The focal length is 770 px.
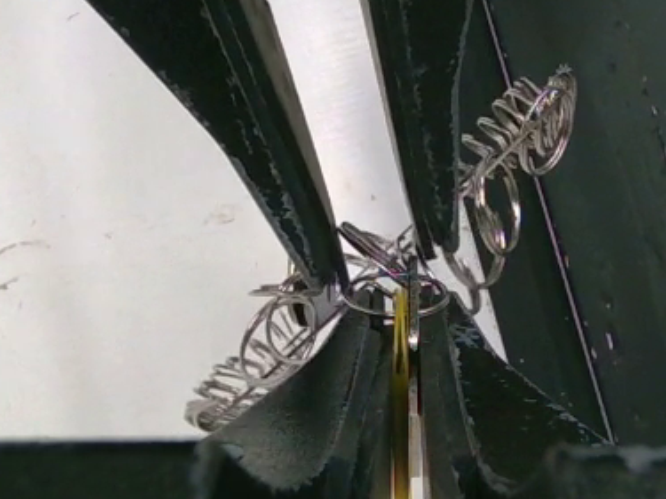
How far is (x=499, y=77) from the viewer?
1.212ft

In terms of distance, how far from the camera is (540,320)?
1.172 ft

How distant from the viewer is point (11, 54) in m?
0.412

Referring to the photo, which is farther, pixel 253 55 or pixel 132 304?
pixel 132 304

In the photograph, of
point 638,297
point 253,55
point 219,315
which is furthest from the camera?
point 219,315

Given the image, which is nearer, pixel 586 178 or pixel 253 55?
pixel 253 55

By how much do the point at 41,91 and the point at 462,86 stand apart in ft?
0.701

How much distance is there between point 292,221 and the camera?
0.137 m

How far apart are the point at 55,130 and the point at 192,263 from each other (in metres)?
0.099

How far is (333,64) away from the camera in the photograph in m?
0.381

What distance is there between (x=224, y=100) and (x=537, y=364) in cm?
27.5

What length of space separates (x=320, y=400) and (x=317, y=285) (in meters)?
0.060

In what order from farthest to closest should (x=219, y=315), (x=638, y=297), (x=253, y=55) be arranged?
(x=219, y=315) → (x=638, y=297) → (x=253, y=55)

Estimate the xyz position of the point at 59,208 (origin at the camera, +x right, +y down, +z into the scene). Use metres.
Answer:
(-0.135, -0.021, 0.402)

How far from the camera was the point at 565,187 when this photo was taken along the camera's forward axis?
358 mm

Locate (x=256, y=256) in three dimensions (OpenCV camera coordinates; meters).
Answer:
(-0.036, 0.003, 0.382)

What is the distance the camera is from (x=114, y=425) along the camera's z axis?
389 mm

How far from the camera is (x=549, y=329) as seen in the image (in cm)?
35.6

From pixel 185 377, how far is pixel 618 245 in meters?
0.216

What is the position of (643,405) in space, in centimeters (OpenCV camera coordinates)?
(14.3, 7.2, 34.4)

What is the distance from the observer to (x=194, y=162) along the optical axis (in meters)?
0.390

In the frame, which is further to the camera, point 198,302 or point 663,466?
point 198,302

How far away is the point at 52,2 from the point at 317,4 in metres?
0.138
